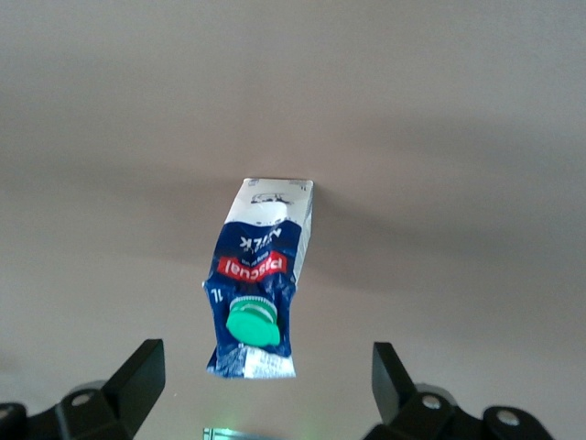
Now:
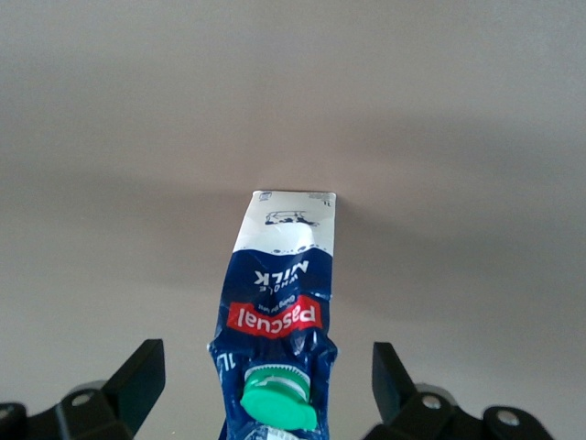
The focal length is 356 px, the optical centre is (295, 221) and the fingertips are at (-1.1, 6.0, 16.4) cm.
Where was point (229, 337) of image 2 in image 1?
[218, 279]
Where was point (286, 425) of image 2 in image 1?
[258, 342]
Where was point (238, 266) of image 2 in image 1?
[228, 233]
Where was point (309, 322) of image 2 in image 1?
[277, 268]
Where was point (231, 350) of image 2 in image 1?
[219, 287]
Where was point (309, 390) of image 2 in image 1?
[276, 318]
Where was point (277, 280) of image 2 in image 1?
[257, 244]
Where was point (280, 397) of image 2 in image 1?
[254, 318]
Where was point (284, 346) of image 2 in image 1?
[258, 286]
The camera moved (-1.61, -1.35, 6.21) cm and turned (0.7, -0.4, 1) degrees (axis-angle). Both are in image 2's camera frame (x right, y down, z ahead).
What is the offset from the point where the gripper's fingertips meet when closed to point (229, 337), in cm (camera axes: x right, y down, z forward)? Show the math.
Match in image 1: (218, 279)
Lens distortion: small
Without the rotation = (218, 279) rotated by (-0.7, 0.4, -1) degrees = (222, 285)
Shift in y = 285 − 337 = -52 px
Pixels from centre = 285 − 221 = 64 px
Depth = (focal length × move down − pixels from centre × move ahead) / shift = (356 × (-1.35) − 64 × 6.21) / (-52) = (-480.6 − 397.44) / (-52) = -878.04 / (-52) = 16.9 cm
Right of the camera = (x − centre x) × depth / focal length = (229 − 295) × 16.9 / 356 = -3.1 cm
Down from the camera = (y − centre y) × depth / focal length = (337 − 221) × 16.9 / 356 = 5.5 cm
From the fingertips = (right, down, depth) − fingertips = (-3.1, 5.5, 16.9) − (-1.1, 6.0, 16.4) = (-2.0, -0.5, 0.5) cm
Would closing now pinch that exact spot? maybe
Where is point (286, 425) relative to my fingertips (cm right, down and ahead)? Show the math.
Match in image 1: (258, 342)
Lens distortion: small
Without the rotation = (258, 342) rotated by (-0.7, 0.4, -1) degrees = (263, 347)
Shift in y = 347 − 425 = -78 px
Pixels from centre = 347 − 221 = 126 px
Depth = (focal length × move down − pixels from centre × move ahead) / shift = (356 × (-1.35) − 126 × 6.21) / (-78) = (-480.6 − 782.46) / (-78) = -1263.06 / (-78) = 16.2 cm
Right of the camera = (x − centre x) × depth / focal length = (286 − 295) × 16.2 / 356 = -0.4 cm
Down from the camera = (y − centre y) × depth / focal length = (425 − 221) × 16.2 / 356 = 9.3 cm
From the fingertips = (right, down, depth) − fingertips = (-0.4, 9.3, 16.2) − (-1.1, 6.0, 16.4) = (0.7, 3.3, -0.2) cm
Would closing now pinch that exact spot? no
